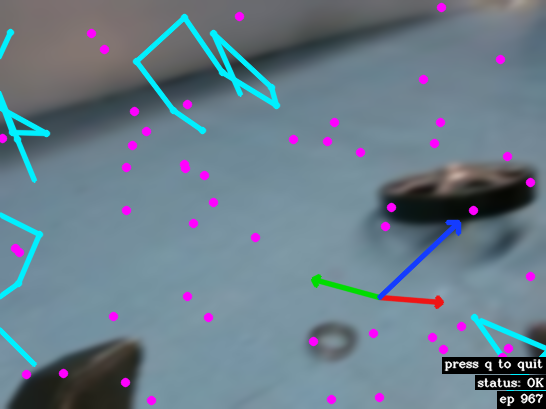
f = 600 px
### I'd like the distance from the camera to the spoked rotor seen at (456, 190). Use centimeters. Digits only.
29.3

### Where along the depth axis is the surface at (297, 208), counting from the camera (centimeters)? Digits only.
35.3

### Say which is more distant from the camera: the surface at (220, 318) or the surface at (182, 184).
surface at (182, 184)

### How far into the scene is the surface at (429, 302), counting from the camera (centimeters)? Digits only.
26.3

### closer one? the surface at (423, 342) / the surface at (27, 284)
surface at (423, 342)

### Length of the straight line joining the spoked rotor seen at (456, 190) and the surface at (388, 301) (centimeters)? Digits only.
6.9

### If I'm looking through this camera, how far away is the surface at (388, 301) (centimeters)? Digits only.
26.6

